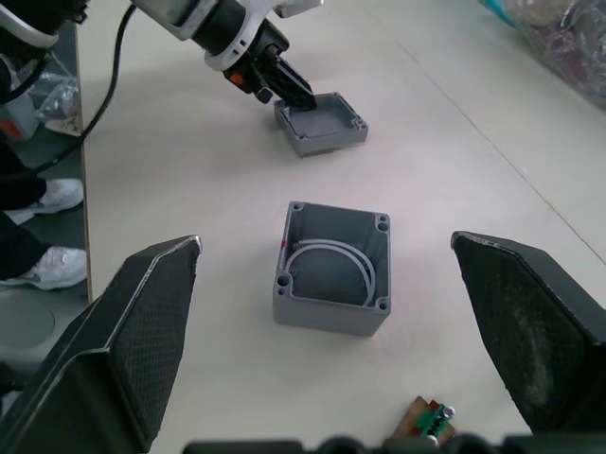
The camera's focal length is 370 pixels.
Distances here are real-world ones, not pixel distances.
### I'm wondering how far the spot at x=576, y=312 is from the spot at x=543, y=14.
556 mm

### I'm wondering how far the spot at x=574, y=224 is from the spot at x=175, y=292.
344 mm

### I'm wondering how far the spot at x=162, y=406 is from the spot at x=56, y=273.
996 mm

